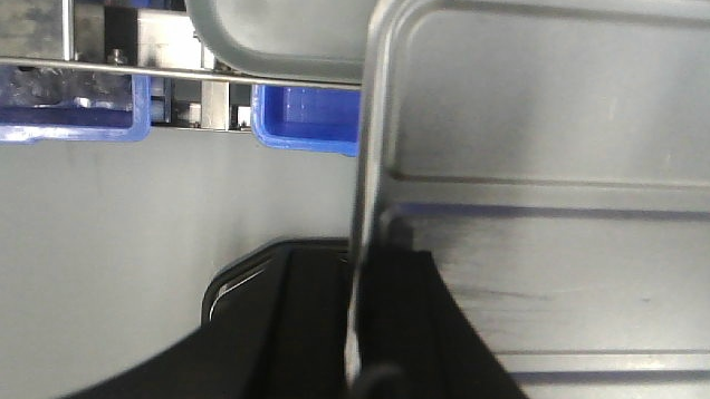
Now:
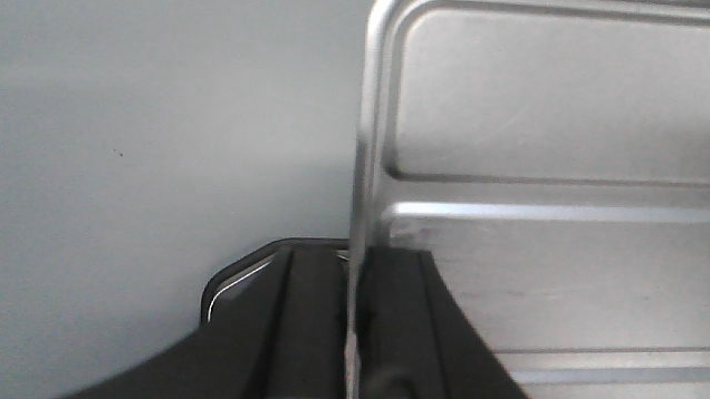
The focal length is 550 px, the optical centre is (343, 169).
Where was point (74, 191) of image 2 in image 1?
[77, 193]
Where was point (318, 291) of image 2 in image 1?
on the gripper
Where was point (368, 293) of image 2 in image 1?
on the gripper
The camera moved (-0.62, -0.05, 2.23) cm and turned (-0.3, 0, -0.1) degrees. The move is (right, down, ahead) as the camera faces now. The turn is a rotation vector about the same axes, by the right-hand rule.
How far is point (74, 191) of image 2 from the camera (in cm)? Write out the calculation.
Same point in image 1: (77, 193)
Lens distortion: small
Without the rotation = (77, 193) rotated by (0.3, 0, 0.1) degrees = (77, 190)
Parallax in x = 77 − 74 = 3 px, too small to triangulate
Depth by eye ≈ 89.6 cm
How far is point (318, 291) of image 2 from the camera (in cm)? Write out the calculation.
Same point in image 1: it moves with the camera, so can't triangulate
Depth by eye ≈ 10.4 cm
